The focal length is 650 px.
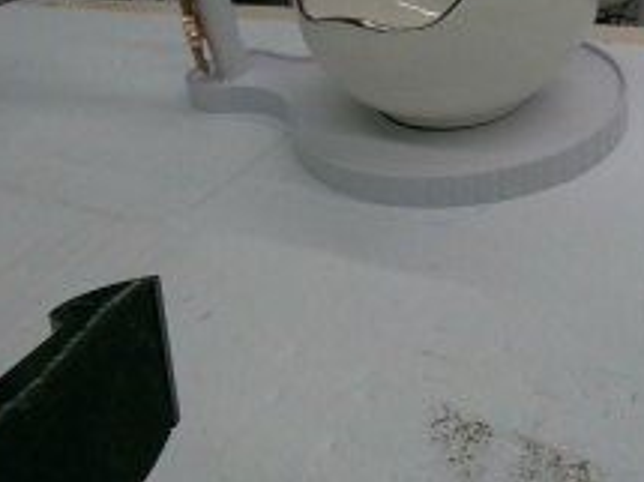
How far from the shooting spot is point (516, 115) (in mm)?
293

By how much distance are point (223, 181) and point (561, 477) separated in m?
0.216

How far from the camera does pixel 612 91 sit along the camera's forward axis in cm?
29.6

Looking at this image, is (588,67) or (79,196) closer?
(588,67)

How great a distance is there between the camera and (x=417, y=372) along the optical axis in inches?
7.93

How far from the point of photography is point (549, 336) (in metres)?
0.201

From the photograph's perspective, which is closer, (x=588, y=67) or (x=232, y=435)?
(x=232, y=435)

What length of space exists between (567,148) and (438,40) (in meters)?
0.072

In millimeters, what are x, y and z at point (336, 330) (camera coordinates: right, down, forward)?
(6, 31, 225)

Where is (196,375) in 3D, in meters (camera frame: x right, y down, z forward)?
(-0.041, 0.045, 0.222)

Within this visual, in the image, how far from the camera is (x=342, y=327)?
0.225 metres

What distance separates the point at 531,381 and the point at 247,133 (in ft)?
0.736

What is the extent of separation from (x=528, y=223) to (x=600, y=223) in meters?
0.028

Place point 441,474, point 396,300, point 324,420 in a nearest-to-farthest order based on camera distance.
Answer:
point 441,474
point 324,420
point 396,300

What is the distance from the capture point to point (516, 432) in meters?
0.176

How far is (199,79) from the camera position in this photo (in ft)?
1.310

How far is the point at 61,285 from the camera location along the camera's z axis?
0.279m

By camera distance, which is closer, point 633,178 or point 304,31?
point 633,178

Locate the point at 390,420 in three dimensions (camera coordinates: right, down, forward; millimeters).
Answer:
(21, 53, 189)

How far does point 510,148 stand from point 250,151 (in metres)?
0.137

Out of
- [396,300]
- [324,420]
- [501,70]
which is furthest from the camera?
[501,70]

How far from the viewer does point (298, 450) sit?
18.8 cm

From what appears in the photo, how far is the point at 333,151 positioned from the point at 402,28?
0.231 ft
